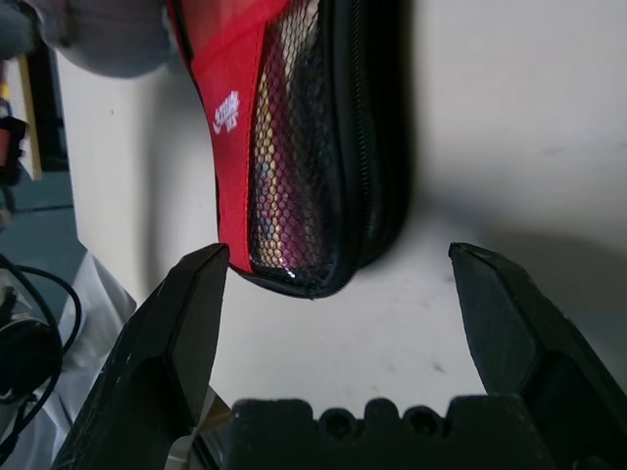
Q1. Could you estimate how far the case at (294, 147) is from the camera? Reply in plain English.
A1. The range from the camera to the case at (294, 147) is 154 mm.

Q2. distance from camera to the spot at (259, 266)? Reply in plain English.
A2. The distance from the camera to the spot at (259, 266) is 182 mm.

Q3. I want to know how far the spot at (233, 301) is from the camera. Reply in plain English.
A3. The camera's distance to the spot at (233, 301) comes out to 259 mm.

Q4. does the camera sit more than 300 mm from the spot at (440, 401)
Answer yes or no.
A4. No.

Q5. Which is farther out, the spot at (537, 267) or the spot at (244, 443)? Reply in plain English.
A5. In terms of distance to the camera, between the spot at (537, 267) and the spot at (244, 443) the larger belongs to the spot at (537, 267).

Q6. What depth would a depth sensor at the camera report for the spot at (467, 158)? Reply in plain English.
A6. The range from the camera to the spot at (467, 158) is 122 mm.

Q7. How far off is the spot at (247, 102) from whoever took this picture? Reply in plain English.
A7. The photo places the spot at (247, 102) at a depth of 171 mm.

